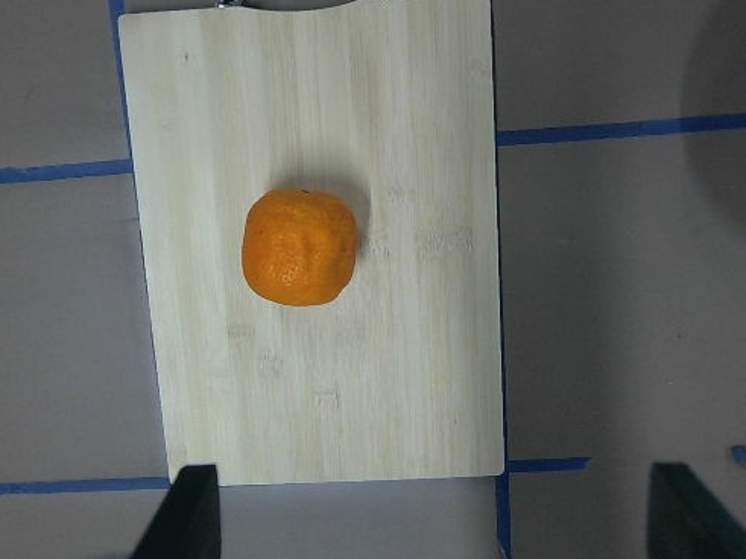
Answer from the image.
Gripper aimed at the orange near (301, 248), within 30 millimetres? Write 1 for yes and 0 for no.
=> 0
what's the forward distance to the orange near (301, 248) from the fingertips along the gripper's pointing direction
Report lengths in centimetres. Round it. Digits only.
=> 25
